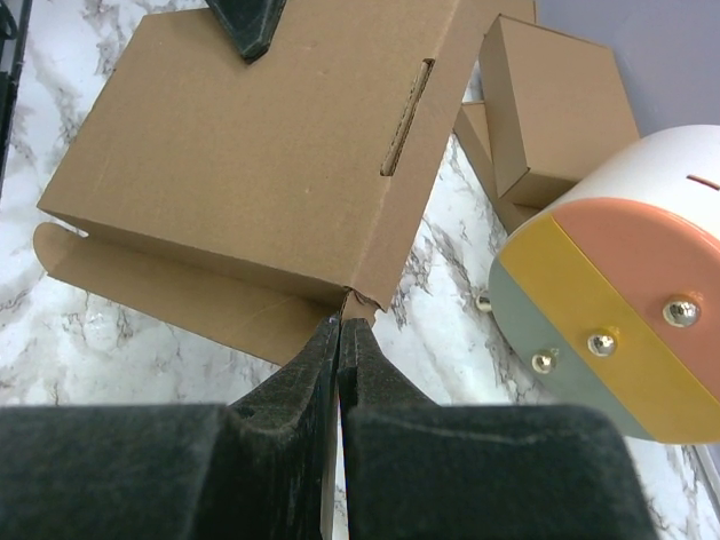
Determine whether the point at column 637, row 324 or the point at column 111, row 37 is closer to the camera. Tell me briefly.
The point at column 637, row 324.
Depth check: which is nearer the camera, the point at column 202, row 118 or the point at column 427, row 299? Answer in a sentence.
The closer one is the point at column 202, row 118.
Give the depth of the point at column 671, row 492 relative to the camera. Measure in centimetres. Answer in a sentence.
I'd say 48.1 cm.
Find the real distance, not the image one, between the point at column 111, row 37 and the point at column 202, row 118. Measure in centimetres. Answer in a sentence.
The distance is about 44.6 cm.
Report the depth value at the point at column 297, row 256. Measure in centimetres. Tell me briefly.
Depth: 16.1 cm.
